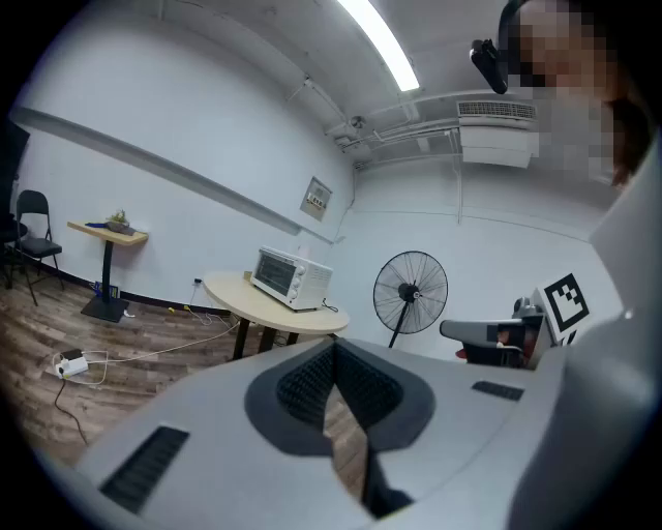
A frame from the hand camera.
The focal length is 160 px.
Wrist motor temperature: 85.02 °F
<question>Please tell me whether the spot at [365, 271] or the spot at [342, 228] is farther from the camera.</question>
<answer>the spot at [342, 228]</answer>
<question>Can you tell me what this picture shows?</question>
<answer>It is a fisheye view past a grey gripper into a white-walled room with a wood-look floor, where a white toaster oven sits on a round table near a large black standing fan.</answer>
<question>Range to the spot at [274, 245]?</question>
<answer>2.02 m</answer>
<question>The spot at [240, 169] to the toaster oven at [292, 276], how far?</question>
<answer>1.45 m</answer>
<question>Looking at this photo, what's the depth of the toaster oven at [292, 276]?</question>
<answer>0.77 m</answer>
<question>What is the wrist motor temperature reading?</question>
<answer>85.02 °F</answer>
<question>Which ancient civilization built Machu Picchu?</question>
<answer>The Inca</answer>
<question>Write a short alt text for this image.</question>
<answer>Wide-angle gripper view of a room with tables, a toaster oven and a standing fan.</answer>
